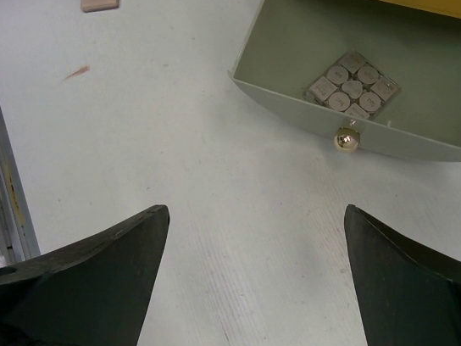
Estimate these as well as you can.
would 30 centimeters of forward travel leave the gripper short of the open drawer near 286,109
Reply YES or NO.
NO
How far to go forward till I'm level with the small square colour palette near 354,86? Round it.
18 centimeters
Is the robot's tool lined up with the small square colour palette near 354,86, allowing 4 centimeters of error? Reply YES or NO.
NO
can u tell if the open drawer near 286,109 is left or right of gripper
right
